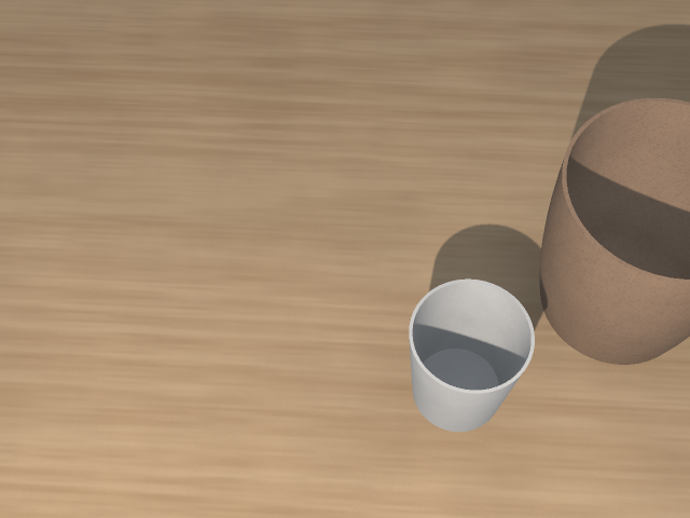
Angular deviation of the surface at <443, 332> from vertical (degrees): 5
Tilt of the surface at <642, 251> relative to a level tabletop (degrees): 0
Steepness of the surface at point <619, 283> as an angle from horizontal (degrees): 89
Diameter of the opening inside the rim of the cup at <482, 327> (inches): 2.1
